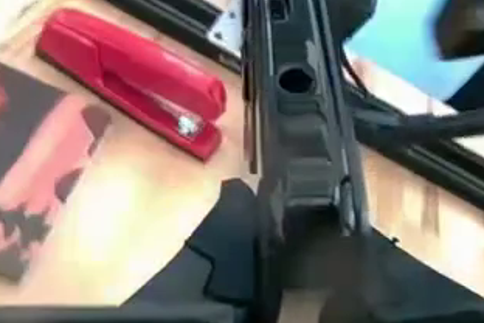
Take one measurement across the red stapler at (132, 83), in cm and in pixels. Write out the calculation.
Physical size ≈ 6.9 cm
Opposite edges: (117, 108), (157, 43)
Size in the image = √((157 − 117)² + (108 − 43)²) = 76 px
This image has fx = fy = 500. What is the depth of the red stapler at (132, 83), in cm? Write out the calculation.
Distance = focal length × physical size ÷ size in the image = 500 × 6.9 ÷ 76 = 45.4 cm
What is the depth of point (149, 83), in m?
0.443
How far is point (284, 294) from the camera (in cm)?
6.4
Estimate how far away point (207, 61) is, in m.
0.575
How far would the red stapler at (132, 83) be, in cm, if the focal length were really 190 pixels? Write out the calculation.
Distance = focal length × physical size ÷ size in the image = 190 × 6.9 ÷ 76 = 17.2 cm
